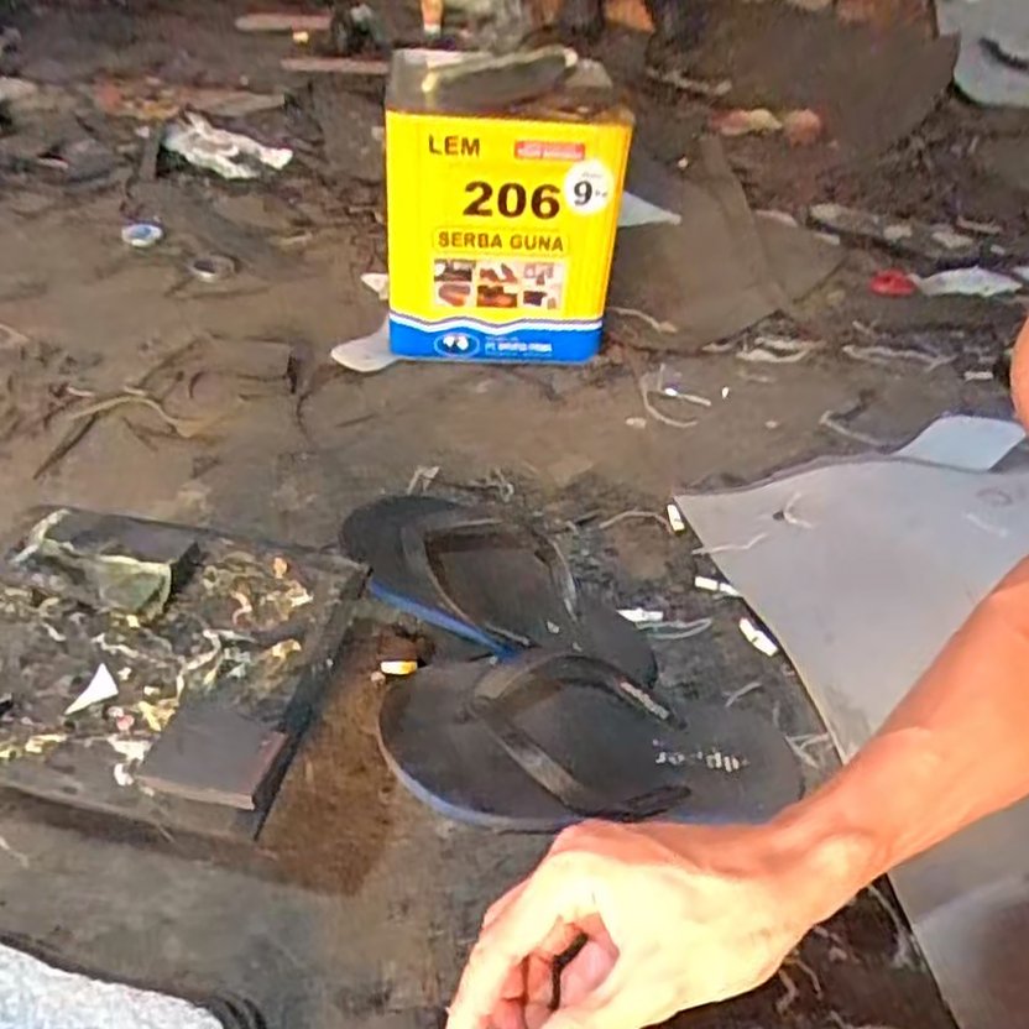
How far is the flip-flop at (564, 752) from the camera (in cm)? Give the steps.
Edges: (380, 750), (775, 728)
Real size ≈ 25.8 cm
Size in pixels = √((775 − 380)² + (750 − 728)²) = 396 px
Focal length ≈ 860 px
Depth = focal length × real size ÷ size in pixels = 860 × 25.8 ÷ 396 = 56.0 cm
